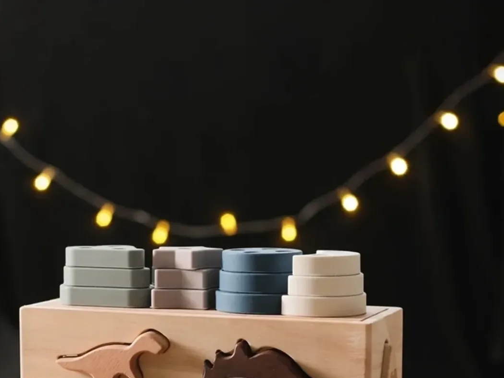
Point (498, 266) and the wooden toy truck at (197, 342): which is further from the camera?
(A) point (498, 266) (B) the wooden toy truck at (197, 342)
A
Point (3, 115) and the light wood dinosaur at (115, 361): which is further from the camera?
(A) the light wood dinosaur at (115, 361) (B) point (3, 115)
B
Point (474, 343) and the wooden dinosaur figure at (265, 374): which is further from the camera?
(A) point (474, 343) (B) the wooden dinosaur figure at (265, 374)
A
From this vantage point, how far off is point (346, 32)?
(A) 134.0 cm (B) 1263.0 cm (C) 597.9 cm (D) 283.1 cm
A
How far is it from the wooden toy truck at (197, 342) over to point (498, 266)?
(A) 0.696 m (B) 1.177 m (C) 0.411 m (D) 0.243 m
C
